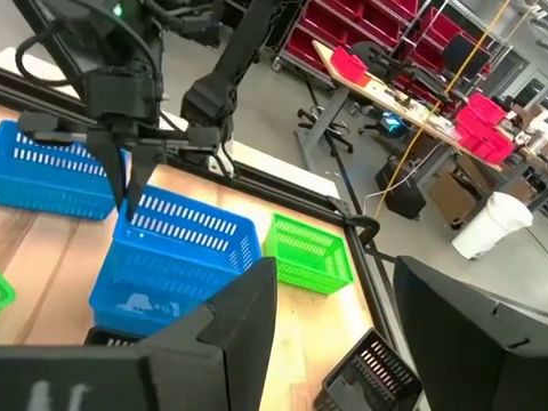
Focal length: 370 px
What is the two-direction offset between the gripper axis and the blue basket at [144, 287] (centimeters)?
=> 17.3 centimeters to the left, 16.4 centimeters down
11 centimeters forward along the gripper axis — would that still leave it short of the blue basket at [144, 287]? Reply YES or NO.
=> YES
